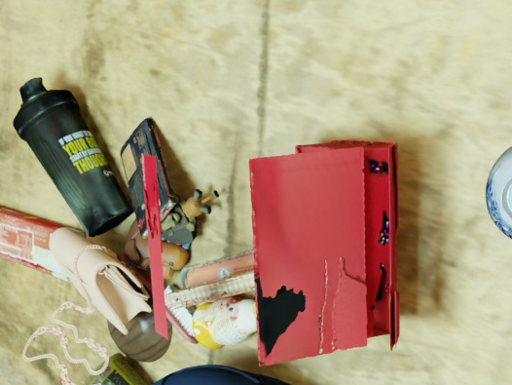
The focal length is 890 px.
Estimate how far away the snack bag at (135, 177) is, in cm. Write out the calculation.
Edges: (135, 128), (161, 220)
Actual size across the line of sight ≈ 12.5 cm
Apparent size = √((161 − 135)² + (220 − 128)²) = 96 px
Distance from the camera = focal length × actual size / apparent size = 890 × 12.5 / 96 = 115.9 cm
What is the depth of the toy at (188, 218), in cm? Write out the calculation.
Edges: (199, 189), (168, 242)
Actual size across the line of sight ≈ 8.0 cm
Apparent size = √((199 − 168)² + (242 − 189)²) = 61 px
Distance from the camera = focal length × actual size / apparent size = 890 × 8.0 / 61 = 116.7 cm
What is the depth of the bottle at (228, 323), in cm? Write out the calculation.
Edges: (191, 326), (258, 326)
Actual size across the line of sight ≈ 8.5 cm
Apparent size = 258 − 191 = 67 px
Distance from the camera = focal length × actual size / apparent size = 890 × 8.5 / 67 = 112.9 cm
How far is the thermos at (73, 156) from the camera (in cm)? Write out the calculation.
Edges: (23, 83), (120, 222)
Actual size across the line of sight ≈ 23.6 cm
Apparent size = √((120 − 23)² + (222 − 83)²) = 169 px
Distance from the camera = focal length × actual size / apparent size = 890 × 23.6 / 169 = 124.3 cm
